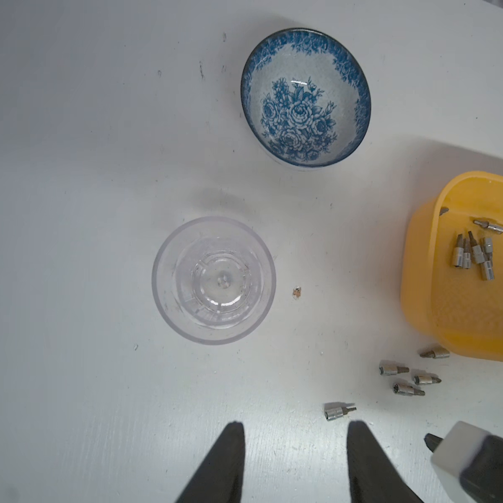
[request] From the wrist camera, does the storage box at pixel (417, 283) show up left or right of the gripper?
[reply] right
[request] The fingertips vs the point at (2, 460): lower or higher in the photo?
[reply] higher
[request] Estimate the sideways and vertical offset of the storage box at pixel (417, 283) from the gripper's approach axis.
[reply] right by 14.1 cm / down by 5.2 cm
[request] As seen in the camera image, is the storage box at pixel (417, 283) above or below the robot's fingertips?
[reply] above
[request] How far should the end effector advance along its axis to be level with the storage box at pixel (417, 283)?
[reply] ~17.1 cm
